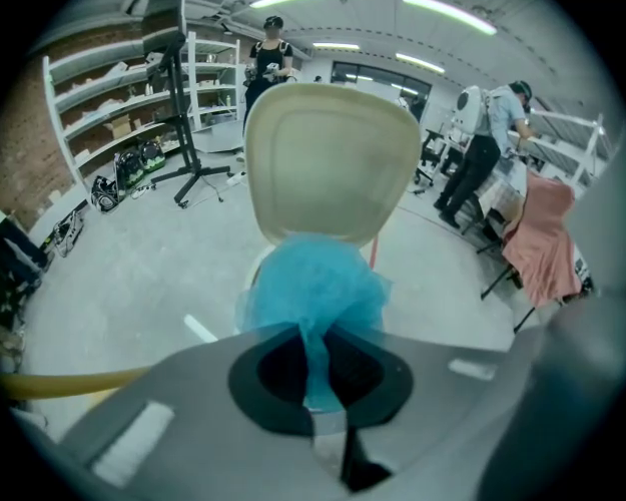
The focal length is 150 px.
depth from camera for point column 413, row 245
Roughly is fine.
36 inches from the camera.

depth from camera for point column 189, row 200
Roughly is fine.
37 inches from the camera.

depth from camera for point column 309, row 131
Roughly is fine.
5 inches from the camera.

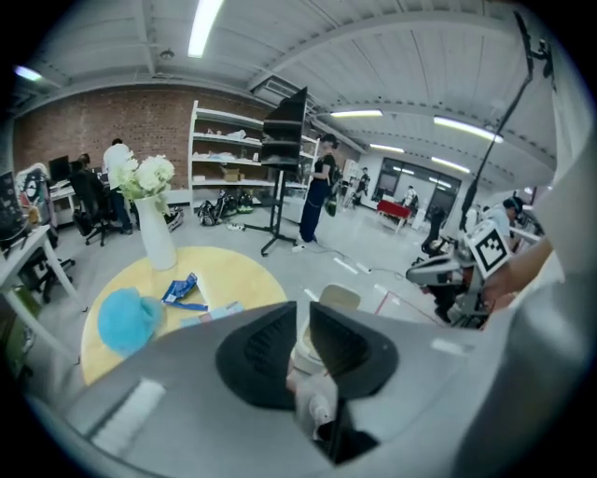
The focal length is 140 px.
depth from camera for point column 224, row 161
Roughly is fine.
90 inches from the camera.

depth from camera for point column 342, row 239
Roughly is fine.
100 inches from the camera.

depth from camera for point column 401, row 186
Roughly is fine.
197 inches from the camera.

